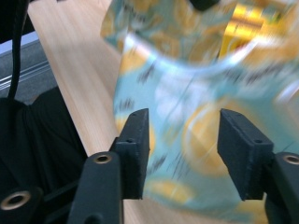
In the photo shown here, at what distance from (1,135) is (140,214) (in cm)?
25.6

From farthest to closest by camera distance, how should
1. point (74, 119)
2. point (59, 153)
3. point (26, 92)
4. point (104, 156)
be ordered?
1. point (26, 92)
2. point (59, 153)
3. point (74, 119)
4. point (104, 156)

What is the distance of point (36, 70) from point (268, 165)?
143.4 centimetres

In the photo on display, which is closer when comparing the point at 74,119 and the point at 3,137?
the point at 74,119

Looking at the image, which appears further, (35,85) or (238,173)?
(35,85)

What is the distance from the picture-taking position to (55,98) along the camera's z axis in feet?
1.195

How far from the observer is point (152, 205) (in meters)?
0.181

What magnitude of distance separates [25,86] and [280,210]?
1.390 metres

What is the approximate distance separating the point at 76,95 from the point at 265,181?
0.249 meters

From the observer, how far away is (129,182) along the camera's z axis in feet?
0.247

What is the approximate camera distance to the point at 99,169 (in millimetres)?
64

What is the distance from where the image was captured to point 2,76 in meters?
1.293

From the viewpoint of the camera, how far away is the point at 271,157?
2.66 inches

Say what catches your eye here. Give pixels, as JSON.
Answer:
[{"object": "blurred bag cloth", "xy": [189, 84]}]

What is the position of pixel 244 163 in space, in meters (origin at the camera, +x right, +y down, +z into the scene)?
(0.035, 0.019, 0.072)

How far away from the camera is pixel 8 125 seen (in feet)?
1.085

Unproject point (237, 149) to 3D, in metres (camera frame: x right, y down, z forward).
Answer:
(0.035, 0.015, 0.077)

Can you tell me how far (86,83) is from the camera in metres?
0.284
